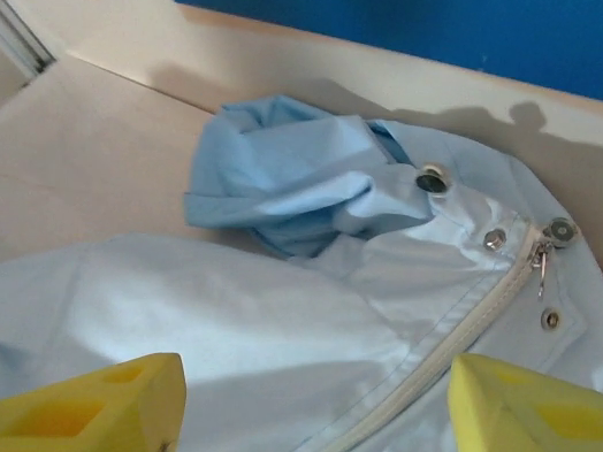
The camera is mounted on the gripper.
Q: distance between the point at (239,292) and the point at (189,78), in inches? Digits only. 11.1
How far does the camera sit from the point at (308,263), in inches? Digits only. 11.5
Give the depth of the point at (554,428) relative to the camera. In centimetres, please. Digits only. 7.2
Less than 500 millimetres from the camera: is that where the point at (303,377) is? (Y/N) Y
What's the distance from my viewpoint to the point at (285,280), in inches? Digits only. 9.6
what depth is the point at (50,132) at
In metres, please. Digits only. 0.524
